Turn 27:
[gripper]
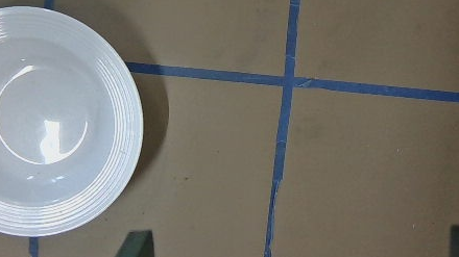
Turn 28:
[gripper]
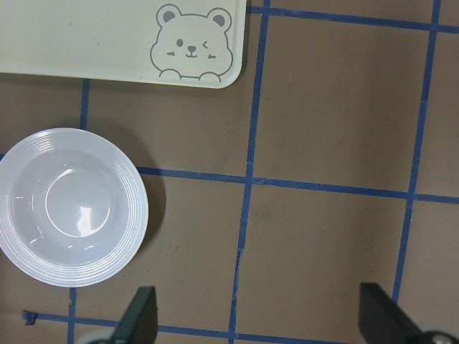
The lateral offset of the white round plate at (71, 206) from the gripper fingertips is 24.6 centimeters to the left.
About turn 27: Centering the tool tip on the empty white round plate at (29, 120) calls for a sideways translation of 24.9 centimeters to the left.
